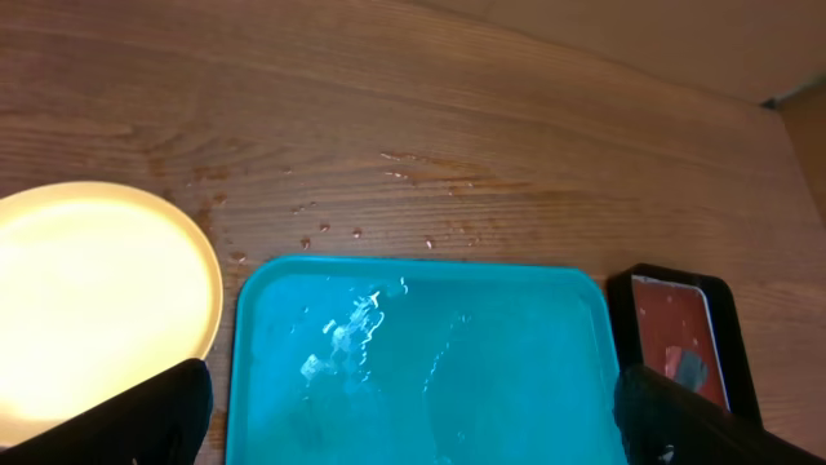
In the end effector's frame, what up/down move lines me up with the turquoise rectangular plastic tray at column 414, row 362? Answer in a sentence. The up/down move of the end effector in its own frame that lines it up with the turquoise rectangular plastic tray at column 414, row 362 is 8.6 inches down.
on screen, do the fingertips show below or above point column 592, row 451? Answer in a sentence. In the photo, the fingertips are above point column 592, row 451.
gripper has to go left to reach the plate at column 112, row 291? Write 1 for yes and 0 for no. 1
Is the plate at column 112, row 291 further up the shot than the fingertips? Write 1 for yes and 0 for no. 1.
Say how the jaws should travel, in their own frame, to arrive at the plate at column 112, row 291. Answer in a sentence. The fingertips will meet the plate at column 112, row 291 after a gripper-frame move of 9.2 inches left, 4.3 inches down and 7.8 inches forward.
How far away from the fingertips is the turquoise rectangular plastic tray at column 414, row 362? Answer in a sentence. The straight-line distance between the gripper tips and the turquoise rectangular plastic tray at column 414, row 362 is 12.7 inches.
